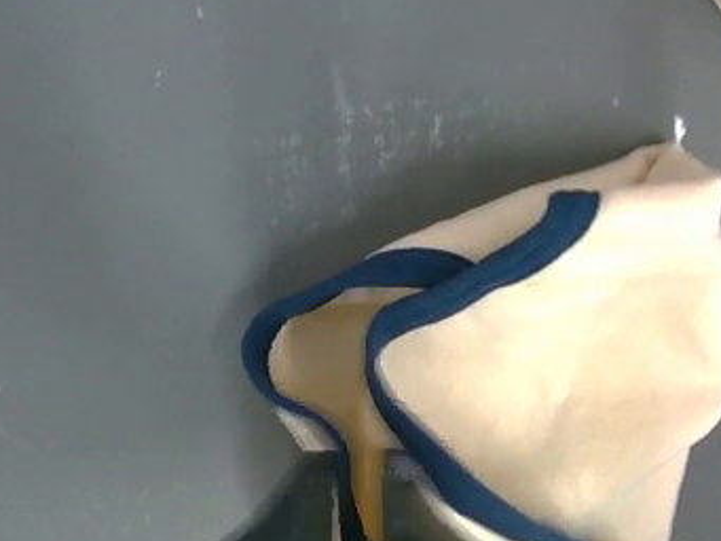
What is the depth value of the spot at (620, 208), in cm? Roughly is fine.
15 centimeters
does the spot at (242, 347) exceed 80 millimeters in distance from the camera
Yep
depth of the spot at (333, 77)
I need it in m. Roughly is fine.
0.15 meters
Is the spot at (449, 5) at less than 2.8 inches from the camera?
Nope
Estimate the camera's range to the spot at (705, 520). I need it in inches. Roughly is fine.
8 inches
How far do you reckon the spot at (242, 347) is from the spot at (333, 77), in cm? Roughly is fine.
5 centimeters
